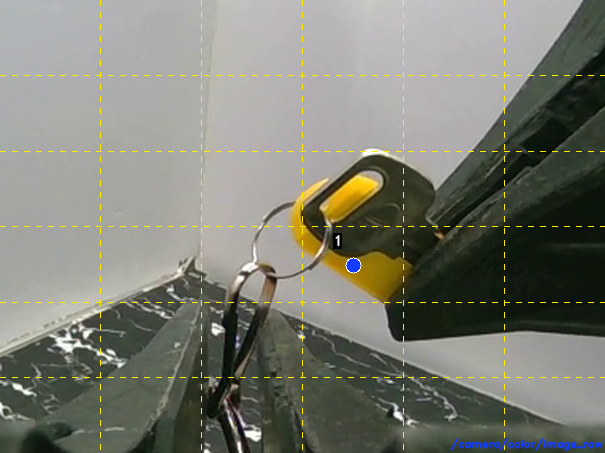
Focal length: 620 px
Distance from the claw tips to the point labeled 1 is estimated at 3.3 cm.
